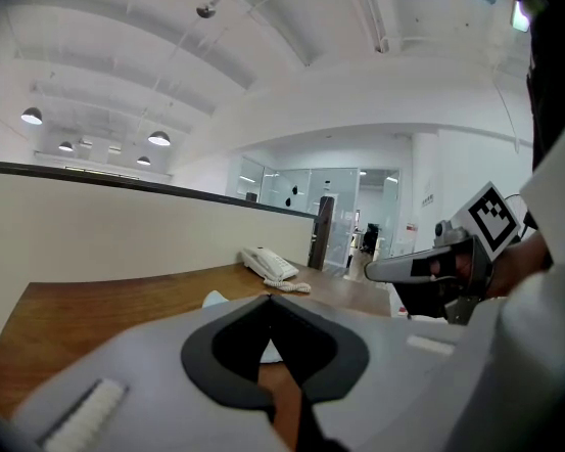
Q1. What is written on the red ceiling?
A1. The ceiling is white, not red, and no writing is visible on it.

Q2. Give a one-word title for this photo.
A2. Office

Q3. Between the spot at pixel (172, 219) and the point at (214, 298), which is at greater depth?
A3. the spot at pixel (172, 219)

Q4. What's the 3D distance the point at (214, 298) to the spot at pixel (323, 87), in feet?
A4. about 9.6 feet

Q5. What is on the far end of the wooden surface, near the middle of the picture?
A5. A white corded telephone

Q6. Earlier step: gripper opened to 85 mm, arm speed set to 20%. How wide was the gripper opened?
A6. 85 mm

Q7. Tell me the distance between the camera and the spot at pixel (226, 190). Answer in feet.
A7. about 11.5 feet

